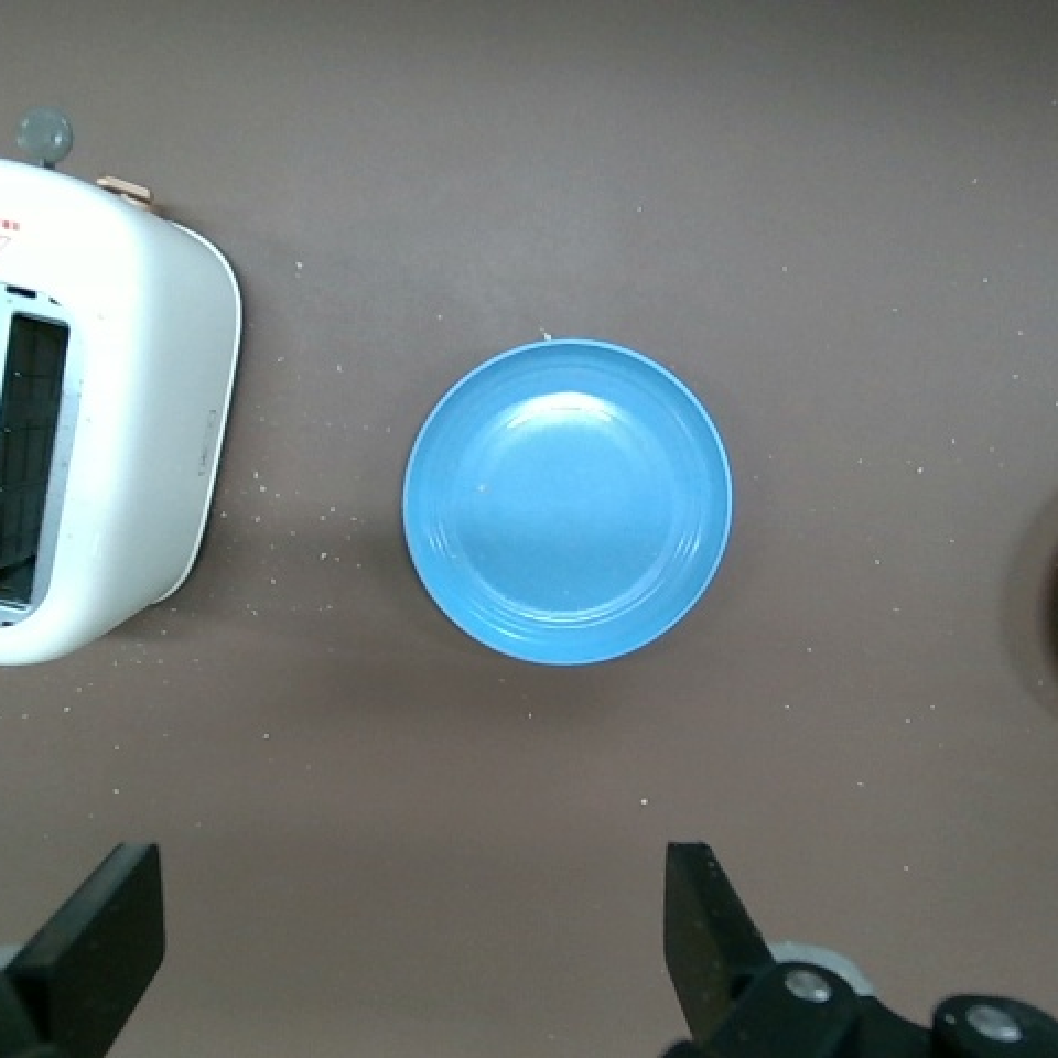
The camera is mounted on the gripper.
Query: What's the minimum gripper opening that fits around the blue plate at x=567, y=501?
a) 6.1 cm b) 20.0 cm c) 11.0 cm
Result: b
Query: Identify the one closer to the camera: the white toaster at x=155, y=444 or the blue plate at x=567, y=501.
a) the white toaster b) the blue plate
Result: a
